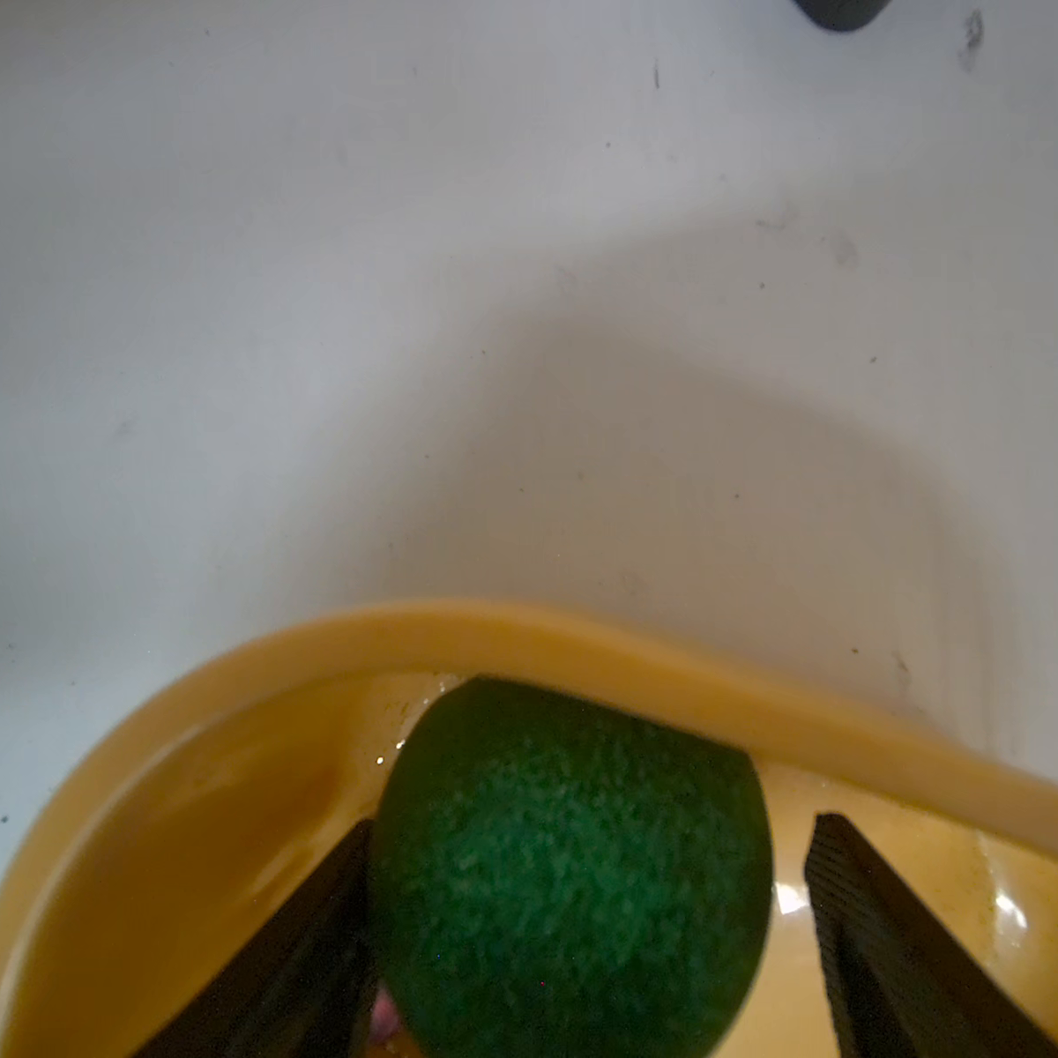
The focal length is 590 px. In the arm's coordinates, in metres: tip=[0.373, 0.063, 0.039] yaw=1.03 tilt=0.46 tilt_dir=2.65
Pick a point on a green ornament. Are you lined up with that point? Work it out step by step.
Green ornament: at (569, 879)
Going straight down, the gripper lands at: (591, 856)
Error right in the picture ≈ -0.002 m
Error up in the picture ≈ 0.008 m, ignoring height (the point only appears below the landing spot because of the viewpoint)
Picture right, in the arm's axes = (cos(yaw), sin(yaw)) = (cos(1.03), sin(1.03)) = (0.515, 0.857)
Picture up, in the arm's axes = (-sin(yaw), cos(yaw)) = (-0.857, 0.515)
Move = error right × picture right + error up × picture up = -0.002 × (0.515, 0.857) + 0.008 × (-0.857, 0.515) = (-0.008, 0.002) m
Goal = tip + move = (0.373, 0.063) + (-0.008, 0.002) = (0.365, 0.065) m
Distance to move = √((-0.008)² + 0.002²) = 0.008 m
Lined up (within 0.02 m)? 0.008 < 0.02, so yes
